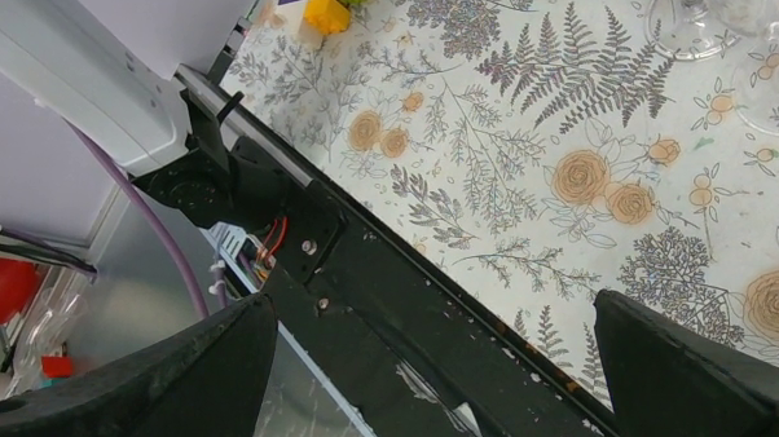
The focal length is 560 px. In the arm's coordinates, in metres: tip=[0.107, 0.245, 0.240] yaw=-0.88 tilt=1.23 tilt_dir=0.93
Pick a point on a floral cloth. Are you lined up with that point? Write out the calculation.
Floral cloth: pixel (551, 153)
Where the gripper would land if lowered vertically: (655, 354)
Gap right in the image: about -0.057 m
Gap up in the image: about 0.146 m
Image right, in the arm's axes = (cos(yaw), sin(yaw)) = (cos(-0.88), sin(-0.88)) = (0.637, -0.771)
Image up, in the arm's axes = (-sin(yaw), cos(yaw)) = (0.771, 0.637)
Move = gap right * image right + gap up * image up = -0.057 * (0.637, -0.771) + 0.146 * (0.771, 0.637) = (0.076, 0.137) m
New position = tip + move = (0.107, 0.245) + (0.076, 0.137) = (0.183, 0.382) m
Length of the move = sqrt(0.076^2 + 0.137^2) = 0.157 m
Lined up (within 0.02 m)? 0.157 >= 0.02, so no
